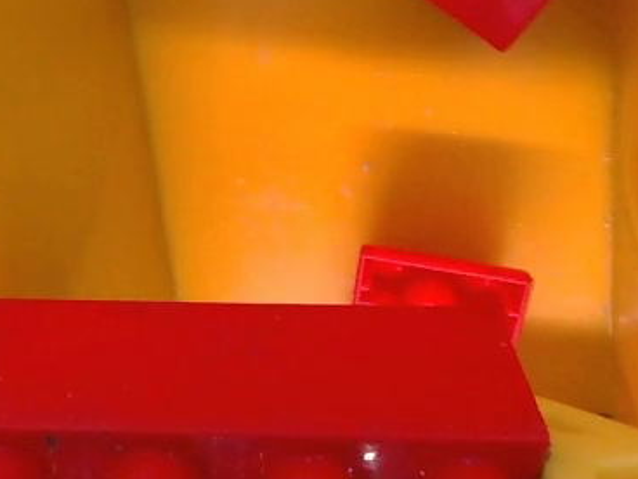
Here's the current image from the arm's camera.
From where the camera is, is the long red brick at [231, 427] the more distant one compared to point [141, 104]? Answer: No
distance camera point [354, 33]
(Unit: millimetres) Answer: Point [354, 33] is at a depth of 142 millimetres.
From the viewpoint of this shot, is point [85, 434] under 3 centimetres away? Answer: No
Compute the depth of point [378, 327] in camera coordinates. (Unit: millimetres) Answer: Point [378, 327] has a depth from the camera of 78 millimetres.
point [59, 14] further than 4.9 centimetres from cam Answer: Yes
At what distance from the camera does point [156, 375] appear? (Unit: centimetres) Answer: In this image, the depth of point [156, 375] is roughly 7.1 centimetres.
